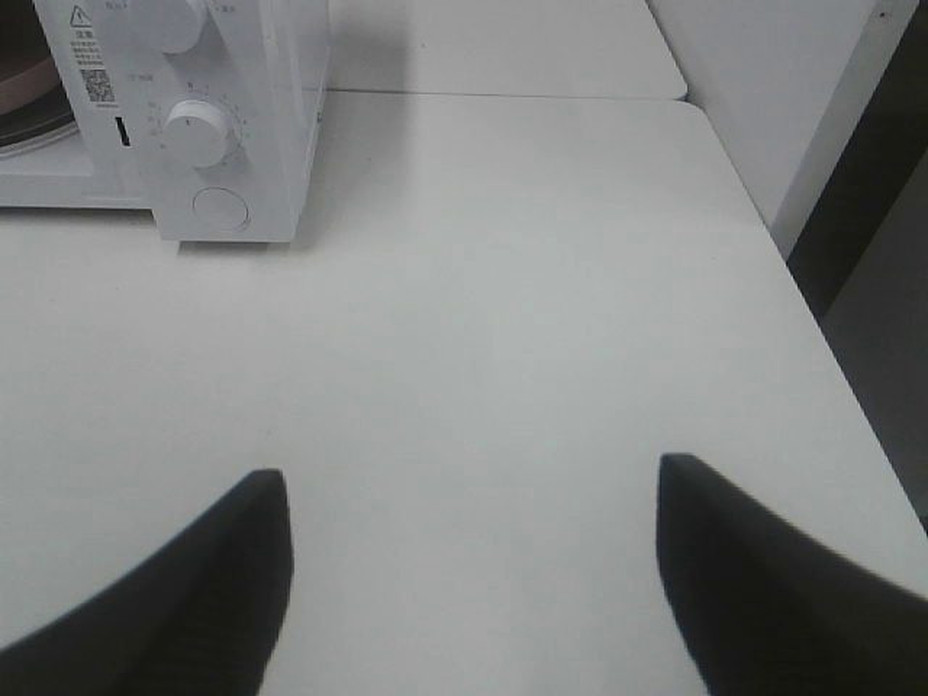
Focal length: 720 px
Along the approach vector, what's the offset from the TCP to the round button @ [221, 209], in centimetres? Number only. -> 38.6
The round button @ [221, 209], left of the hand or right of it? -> left
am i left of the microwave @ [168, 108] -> No
